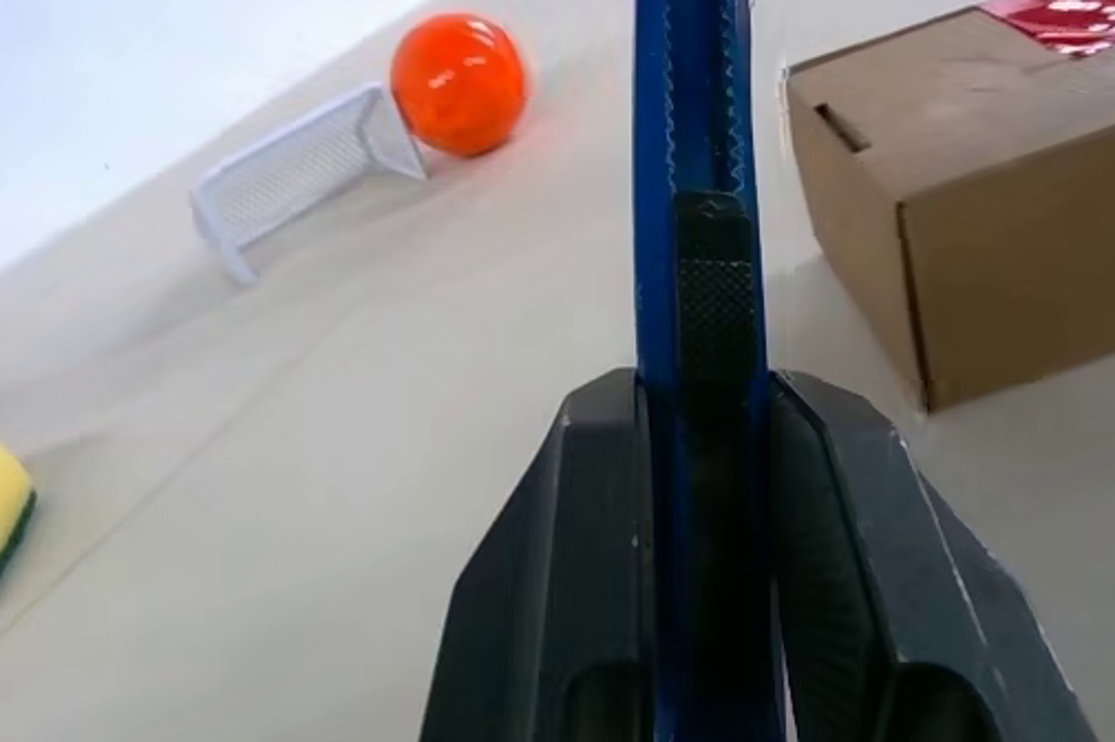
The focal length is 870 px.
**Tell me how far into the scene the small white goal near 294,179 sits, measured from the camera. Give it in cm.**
Approx. 42.9 cm

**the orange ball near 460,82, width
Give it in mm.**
Approx. 66 mm

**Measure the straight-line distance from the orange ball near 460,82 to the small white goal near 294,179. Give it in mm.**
Approx. 95 mm

